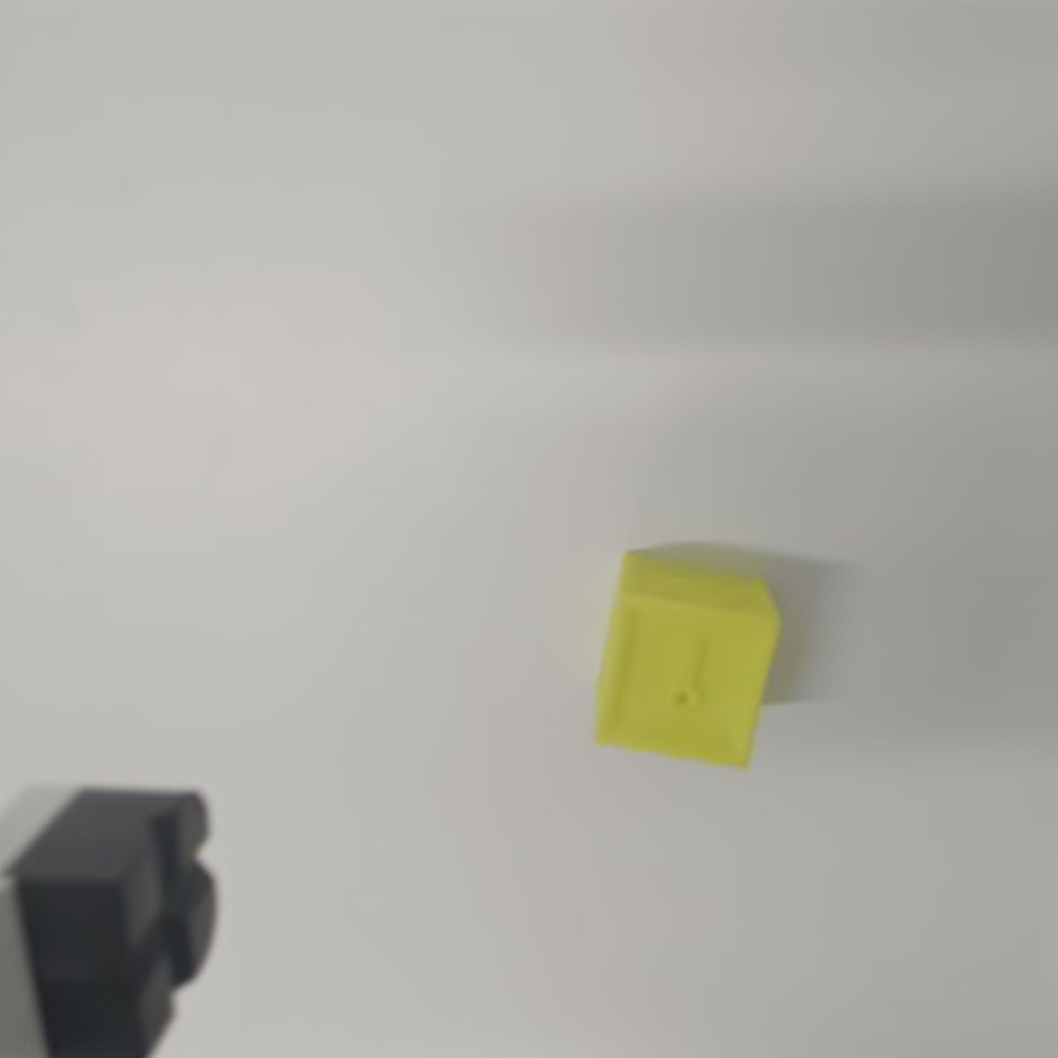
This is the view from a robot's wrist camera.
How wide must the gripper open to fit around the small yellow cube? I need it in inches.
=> 2.1 inches
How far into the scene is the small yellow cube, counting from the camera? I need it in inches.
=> 14.5 inches
